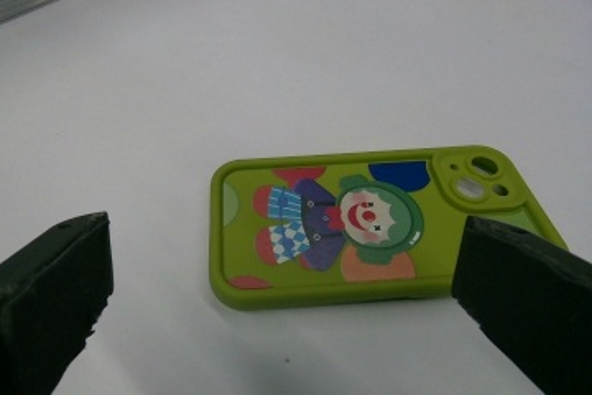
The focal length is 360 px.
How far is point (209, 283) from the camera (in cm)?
15.9
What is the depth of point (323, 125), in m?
0.21
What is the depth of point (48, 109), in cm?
23.5
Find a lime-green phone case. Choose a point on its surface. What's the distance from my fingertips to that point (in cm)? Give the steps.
Where the fingertips would meet: pixel (274, 218), depth ≈ 11.2 cm
Lime-green phone case: pixel (337, 226), depth ≈ 16.2 cm
Forward = object depth - fingertip depth = 16.2 - 11.2 = 5.0 cm
Right of the fingertips ≈ 3.3 cm
Down from the fingertips ≈ 0.7 cm
Straight-line distance = sqrt(forward^2 + right^2 + down^2) = sqrt(5.0^2 + 3.3^2 + 0.7^2) = 6.0 cm
